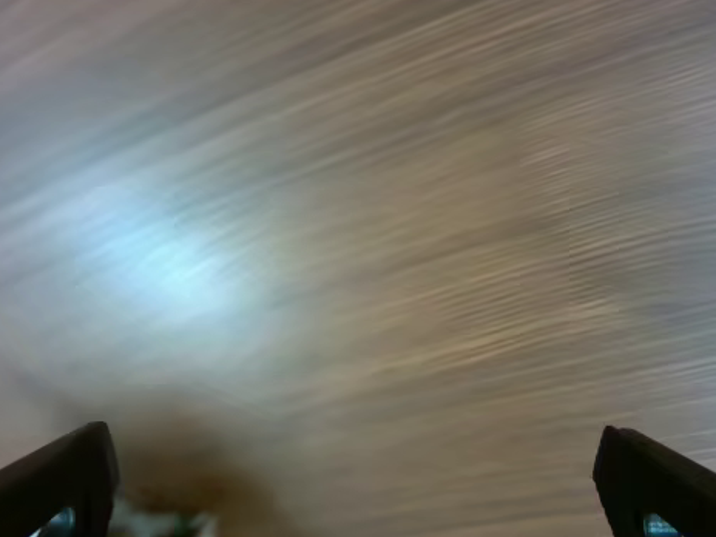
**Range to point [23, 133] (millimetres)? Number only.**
268

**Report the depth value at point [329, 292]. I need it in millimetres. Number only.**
244

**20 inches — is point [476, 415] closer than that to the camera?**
Yes.

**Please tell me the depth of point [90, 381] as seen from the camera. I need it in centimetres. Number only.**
28.3

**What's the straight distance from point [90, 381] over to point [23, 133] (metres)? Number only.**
0.140

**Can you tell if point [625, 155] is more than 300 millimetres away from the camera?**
No.

